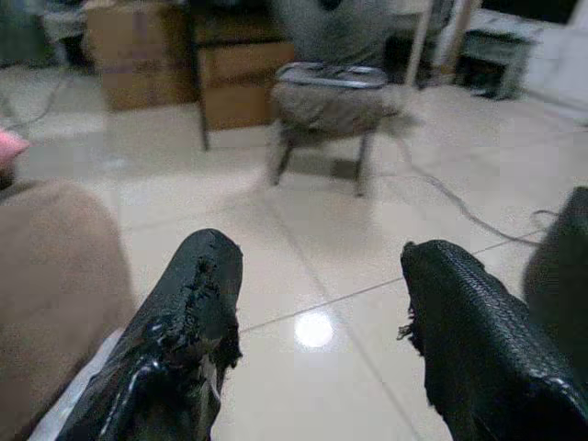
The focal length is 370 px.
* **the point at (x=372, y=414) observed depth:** 850 mm
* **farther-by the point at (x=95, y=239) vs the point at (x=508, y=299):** 666 mm
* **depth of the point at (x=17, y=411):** 485 mm
